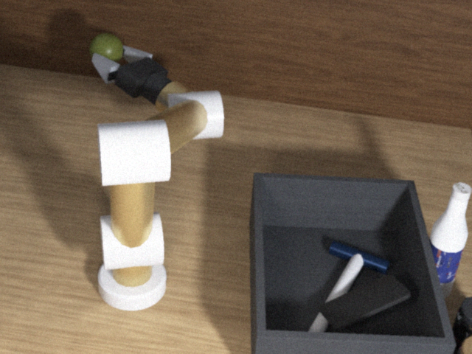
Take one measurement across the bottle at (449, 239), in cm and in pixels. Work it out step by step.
Physical size ≈ 5.9 cm
Opposite edges: (431, 234), (465, 244)
Apparent size = √((465 − 431)² + (244 − 234)²) = 35 px
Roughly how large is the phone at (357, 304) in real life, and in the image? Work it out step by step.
Physical size ≈ 14.5 cm
Opposite edges: (326, 319), (402, 284)
Apparent size = √((402 − 326)² + (319 − 284)²) = 84 px
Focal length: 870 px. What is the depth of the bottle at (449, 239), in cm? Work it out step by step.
Depth = focal length × physical size / apparent size = 870 × 5.9 / 35 = 146.7 cm
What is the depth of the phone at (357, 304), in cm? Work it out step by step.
Depth = focal length × physical size / apparent size = 870 × 14.5 / 84 = 150.2 cm
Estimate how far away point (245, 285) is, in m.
1.54
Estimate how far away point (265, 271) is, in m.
1.57
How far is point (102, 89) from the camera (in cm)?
201.8
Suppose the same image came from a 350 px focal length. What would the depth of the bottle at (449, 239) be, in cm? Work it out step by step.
Depth = focal length × physical size / apparent size = 350 × 5.9 / 35 = 59.0 cm
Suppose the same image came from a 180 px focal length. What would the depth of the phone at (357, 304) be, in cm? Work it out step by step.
Depth = focal length × physical size / apparent size = 180 × 14.5 / 84 = 31.1 cm
